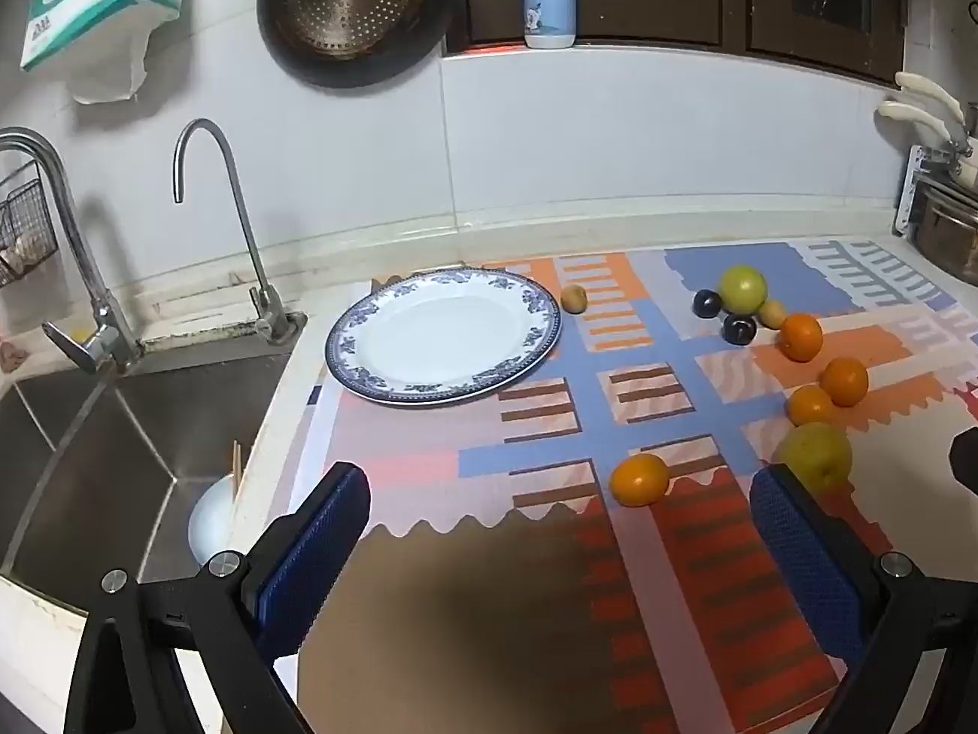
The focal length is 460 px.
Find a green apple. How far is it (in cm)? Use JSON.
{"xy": [813, 450], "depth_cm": 23.7}
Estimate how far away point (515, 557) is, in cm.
23.7
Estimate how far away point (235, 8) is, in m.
0.320
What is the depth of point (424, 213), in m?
0.520
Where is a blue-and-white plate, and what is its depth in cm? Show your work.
Pixel: (441, 335)
Edge pixels: (326, 362), (559, 310)
Span in pixels = sqrt((559 - 326)^2 + (362 - 310)^2) = 239 px
Physical span ≈ 21.7 cm
Depth = focal length * physical span / span in pixels = 460 * 21.7 / 239 = 41.8 cm
